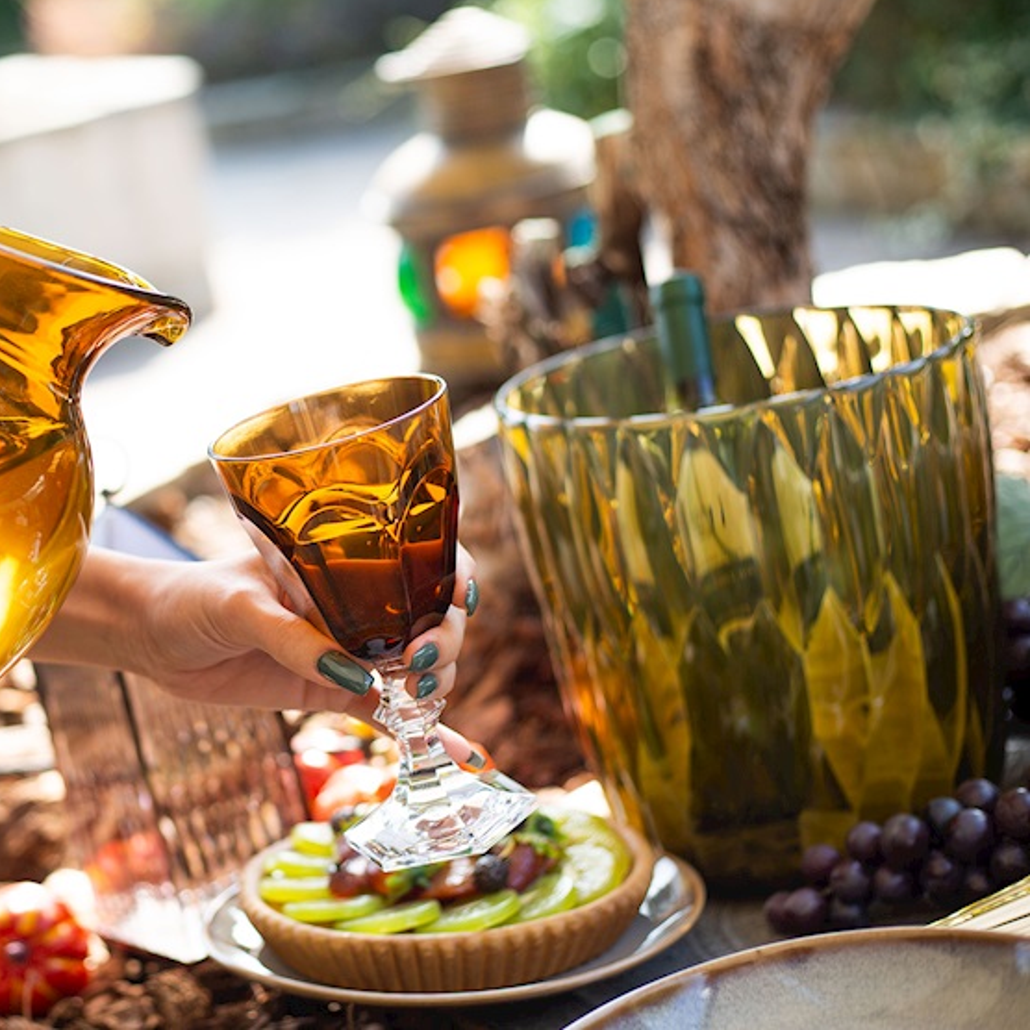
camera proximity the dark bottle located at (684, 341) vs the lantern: The dark bottle.
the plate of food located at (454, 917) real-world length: 0.2 m.
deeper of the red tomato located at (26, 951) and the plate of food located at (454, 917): The red tomato.
